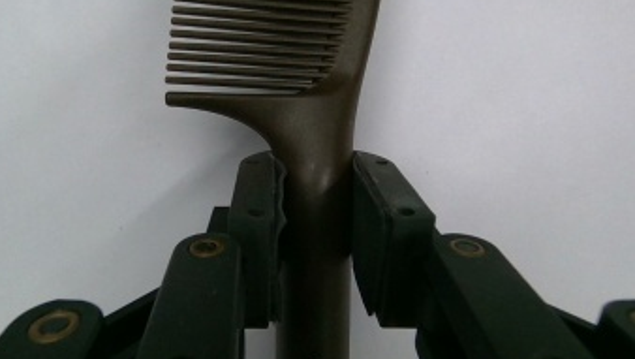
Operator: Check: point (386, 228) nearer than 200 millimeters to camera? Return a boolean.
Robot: true
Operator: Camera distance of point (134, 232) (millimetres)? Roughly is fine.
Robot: 117 millimeters
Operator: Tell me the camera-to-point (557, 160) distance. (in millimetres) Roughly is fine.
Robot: 128 millimeters
